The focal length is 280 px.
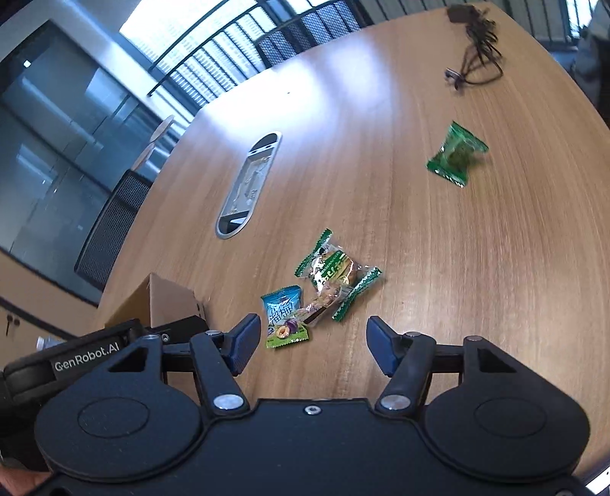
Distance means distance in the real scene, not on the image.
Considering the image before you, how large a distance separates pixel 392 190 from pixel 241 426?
0.307 m

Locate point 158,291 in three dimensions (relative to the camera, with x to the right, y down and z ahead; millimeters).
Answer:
(-191, 47, 315)

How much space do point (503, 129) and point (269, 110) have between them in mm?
523

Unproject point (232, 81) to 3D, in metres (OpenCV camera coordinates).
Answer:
(-0.577, -1.237, 1.727)

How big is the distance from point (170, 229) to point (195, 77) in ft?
5.875

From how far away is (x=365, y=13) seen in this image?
685 mm

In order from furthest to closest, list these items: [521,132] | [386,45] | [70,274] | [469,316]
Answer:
[70,274] → [386,45] → [521,132] → [469,316]

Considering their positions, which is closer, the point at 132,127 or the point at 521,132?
the point at 521,132

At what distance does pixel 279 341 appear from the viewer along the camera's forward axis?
285 mm

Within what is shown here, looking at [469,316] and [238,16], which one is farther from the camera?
[238,16]

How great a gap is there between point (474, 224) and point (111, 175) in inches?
93.48

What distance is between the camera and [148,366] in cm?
6.5

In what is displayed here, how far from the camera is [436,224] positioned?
26.6 centimetres

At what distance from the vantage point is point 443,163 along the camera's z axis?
275 mm

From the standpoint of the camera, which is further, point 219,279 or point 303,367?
point 219,279

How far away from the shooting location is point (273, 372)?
11.11 inches

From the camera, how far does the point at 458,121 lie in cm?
31.0

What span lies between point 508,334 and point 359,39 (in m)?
0.765

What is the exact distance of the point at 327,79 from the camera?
553 millimetres

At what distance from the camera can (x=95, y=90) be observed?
60.63 inches

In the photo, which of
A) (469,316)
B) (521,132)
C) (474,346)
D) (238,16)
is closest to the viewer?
(474,346)

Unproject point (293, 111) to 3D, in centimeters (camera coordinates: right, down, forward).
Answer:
(-3.9, -29.7, 54.6)

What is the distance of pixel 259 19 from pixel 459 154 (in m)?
1.764
